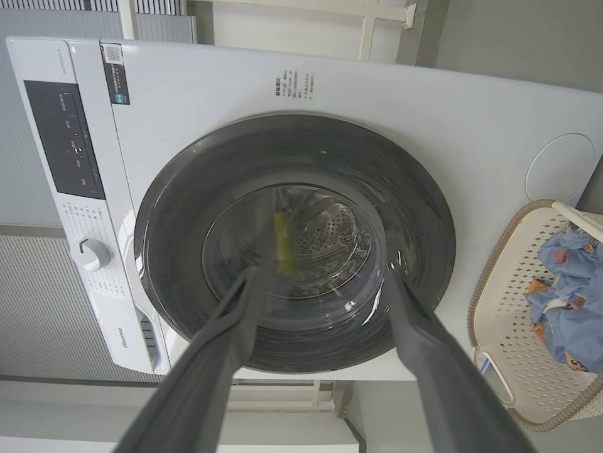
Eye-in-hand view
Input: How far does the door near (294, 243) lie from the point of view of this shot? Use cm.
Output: approximately 52 centimetres
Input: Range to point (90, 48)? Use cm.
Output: approximately 34 centimetres
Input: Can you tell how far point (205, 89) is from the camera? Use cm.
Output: approximately 37 centimetres
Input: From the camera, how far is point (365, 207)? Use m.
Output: approximately 0.43 metres
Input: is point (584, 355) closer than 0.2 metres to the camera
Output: no
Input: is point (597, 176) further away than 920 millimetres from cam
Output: no
